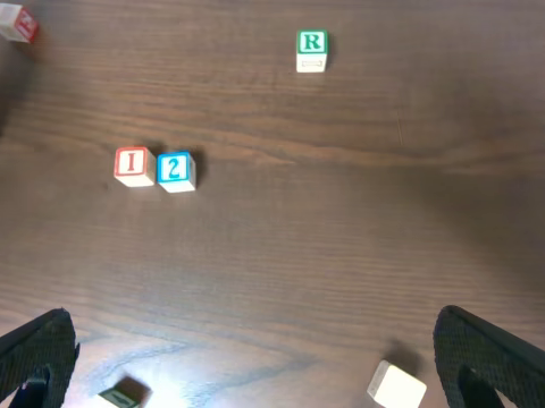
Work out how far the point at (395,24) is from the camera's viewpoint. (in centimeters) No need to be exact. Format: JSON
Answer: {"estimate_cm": 41}
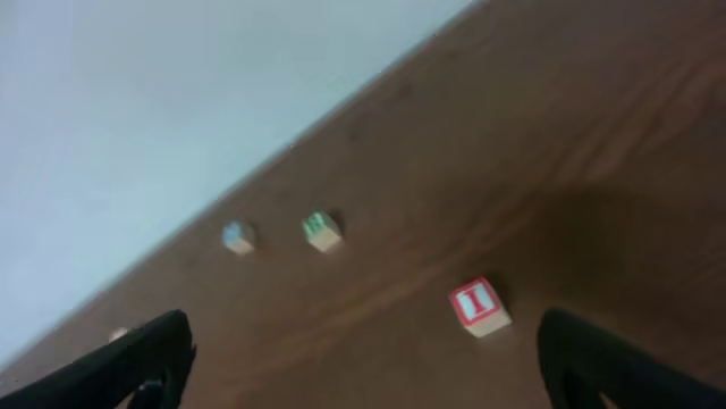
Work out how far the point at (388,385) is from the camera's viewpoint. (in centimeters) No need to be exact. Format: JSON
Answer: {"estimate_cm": 31}
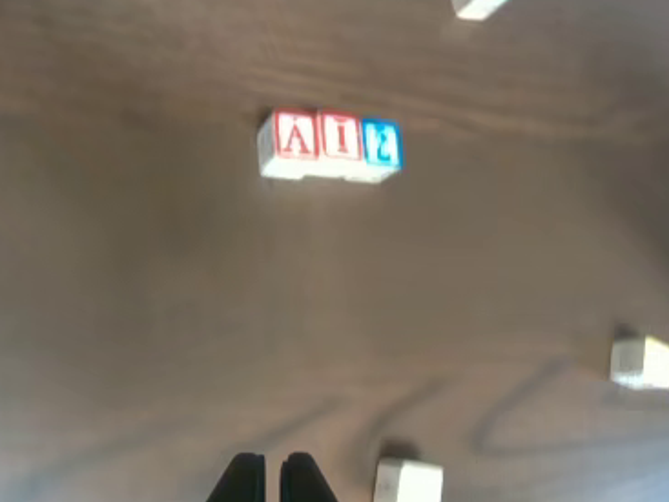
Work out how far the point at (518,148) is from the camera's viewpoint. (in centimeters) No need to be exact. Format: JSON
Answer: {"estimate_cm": 50}
